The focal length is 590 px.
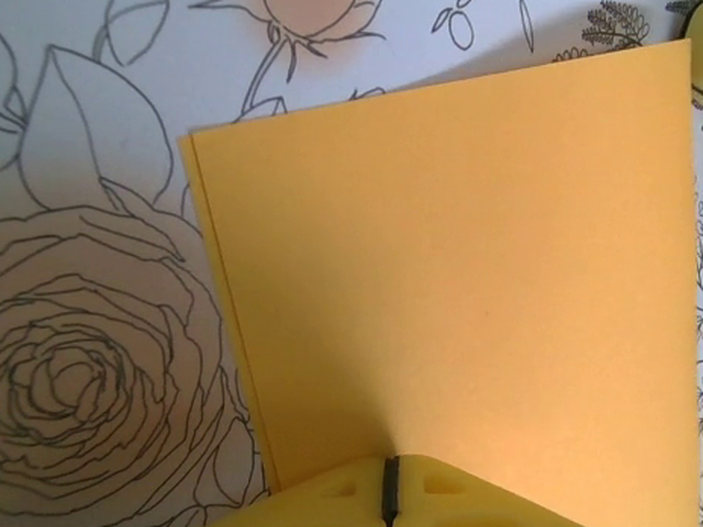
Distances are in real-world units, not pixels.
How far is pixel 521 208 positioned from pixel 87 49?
2.70 inches

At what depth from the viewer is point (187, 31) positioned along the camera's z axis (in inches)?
2.64

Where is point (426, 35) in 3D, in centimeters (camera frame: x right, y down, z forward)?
(1.1, -3.3, 8.5)

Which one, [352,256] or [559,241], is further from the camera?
[559,241]

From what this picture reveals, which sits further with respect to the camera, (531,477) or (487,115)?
(531,477)

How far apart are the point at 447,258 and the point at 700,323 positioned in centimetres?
9.0

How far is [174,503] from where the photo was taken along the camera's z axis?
2.96 inches

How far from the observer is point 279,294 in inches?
3.08

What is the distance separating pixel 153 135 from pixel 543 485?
0.317 feet

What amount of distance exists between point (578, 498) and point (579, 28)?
0.094 meters

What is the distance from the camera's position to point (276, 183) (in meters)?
0.076

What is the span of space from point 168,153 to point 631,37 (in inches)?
3.58

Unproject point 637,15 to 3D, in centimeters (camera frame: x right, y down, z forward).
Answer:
(5.5, -4.7, 11.0)

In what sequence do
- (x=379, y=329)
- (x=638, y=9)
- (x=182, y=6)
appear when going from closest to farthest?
(x=182, y=6), (x=379, y=329), (x=638, y=9)

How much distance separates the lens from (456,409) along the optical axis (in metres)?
0.098

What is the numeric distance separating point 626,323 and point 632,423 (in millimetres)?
25

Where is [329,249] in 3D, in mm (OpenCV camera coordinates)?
(-3, -2, 81)

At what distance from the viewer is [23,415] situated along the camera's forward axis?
0.064 m

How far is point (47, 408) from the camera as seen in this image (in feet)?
0.214

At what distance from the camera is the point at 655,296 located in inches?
4.97

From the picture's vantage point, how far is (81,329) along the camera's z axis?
6.6cm

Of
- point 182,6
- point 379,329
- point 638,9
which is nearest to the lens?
point 182,6

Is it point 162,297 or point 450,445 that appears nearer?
point 162,297
